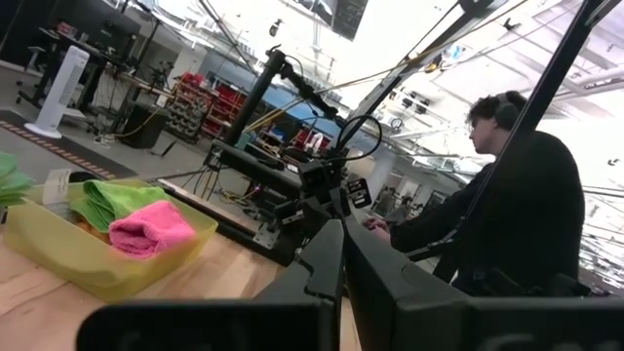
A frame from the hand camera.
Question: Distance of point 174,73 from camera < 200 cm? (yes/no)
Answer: No

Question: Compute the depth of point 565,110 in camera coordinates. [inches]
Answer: 130.2 in

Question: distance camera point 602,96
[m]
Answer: 2.823 m

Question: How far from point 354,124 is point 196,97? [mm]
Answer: 3964 mm

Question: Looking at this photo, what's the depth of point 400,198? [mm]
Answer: 4279 mm

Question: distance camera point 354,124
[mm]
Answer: 669 mm

